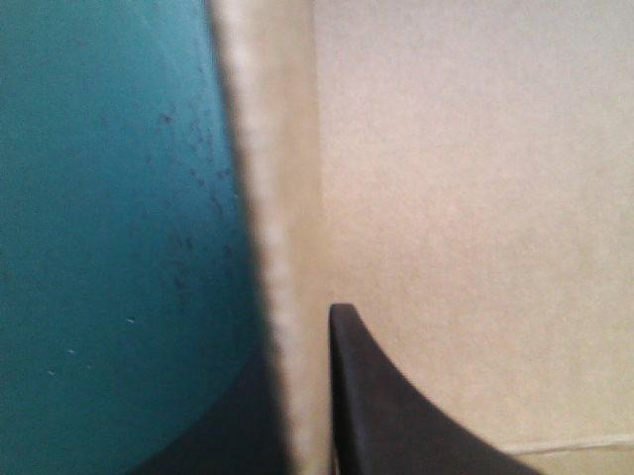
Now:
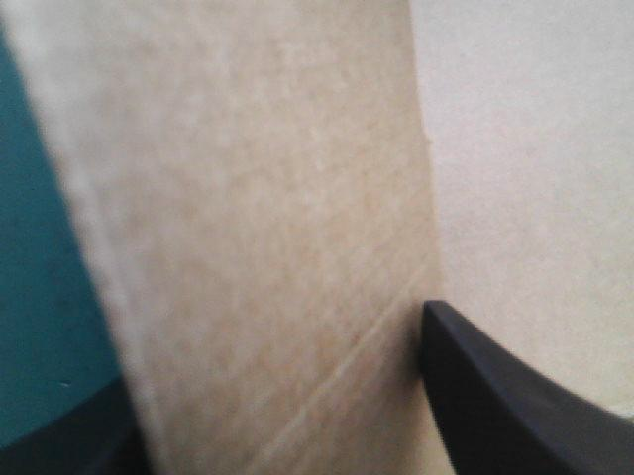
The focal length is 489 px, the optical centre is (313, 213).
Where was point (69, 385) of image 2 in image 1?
[129, 322]
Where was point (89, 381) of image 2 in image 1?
[145, 319]
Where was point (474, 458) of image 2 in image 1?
on the gripper
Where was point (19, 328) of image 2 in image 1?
[95, 275]
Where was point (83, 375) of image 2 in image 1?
[141, 314]
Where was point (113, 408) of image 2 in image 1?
on the gripper
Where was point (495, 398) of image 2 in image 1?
on the gripper
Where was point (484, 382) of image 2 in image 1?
on the gripper
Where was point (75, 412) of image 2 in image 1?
on the gripper
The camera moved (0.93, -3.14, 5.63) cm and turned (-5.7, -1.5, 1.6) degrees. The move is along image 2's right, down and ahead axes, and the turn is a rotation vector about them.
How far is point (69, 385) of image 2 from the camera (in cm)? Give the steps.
Same point in image 1: (129, 322)
Lens distortion: small
With the camera's turn undone = (129, 322) rotated by (5.7, 1.5, -1.6) degrees = (149, 276)
Shift in y = 276 − 385 = -109 px
Pixels from centre = 276 − 213 = 63 px
Depth = (focal length × move down − pixels from centre × move ahead) / shift = (489 × (-3.14) − 63 × 5.63) / (-109) = (-1535.46 − 354.69) / (-109) = -1890.15 / (-109) = 17.3 cm
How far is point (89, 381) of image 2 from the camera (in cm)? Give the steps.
Same point in image 1: (145, 319)
Lens distortion: small
With the camera's turn undone = (145, 319) rotated by (5.7, 1.5, -1.6) degrees = (164, 273)
Shift in y = 273 − 381 = -108 px
Pixels from centre = 273 − 213 = 60 px
Depth = (focal length × move down − pixels from centre × move ahead) / shift = (489 × (-3.14) − 60 × 5.63) / (-108) = (-1535.46 − 337.8) / (-108) = -1873.26 / (-108) = 17.3 cm
